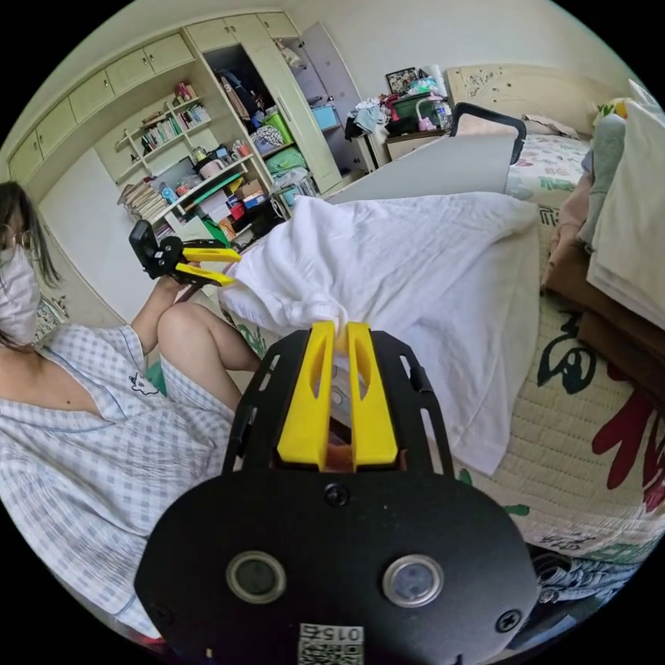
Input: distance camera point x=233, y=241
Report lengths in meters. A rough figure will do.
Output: 2.4 metres
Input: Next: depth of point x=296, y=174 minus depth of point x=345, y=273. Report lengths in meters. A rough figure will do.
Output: 1.0 metres
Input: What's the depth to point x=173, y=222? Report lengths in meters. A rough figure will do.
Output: 1.6 metres
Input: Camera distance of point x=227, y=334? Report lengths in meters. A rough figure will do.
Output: 0.5 metres
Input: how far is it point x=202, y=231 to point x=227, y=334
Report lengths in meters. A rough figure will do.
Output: 1.8 metres
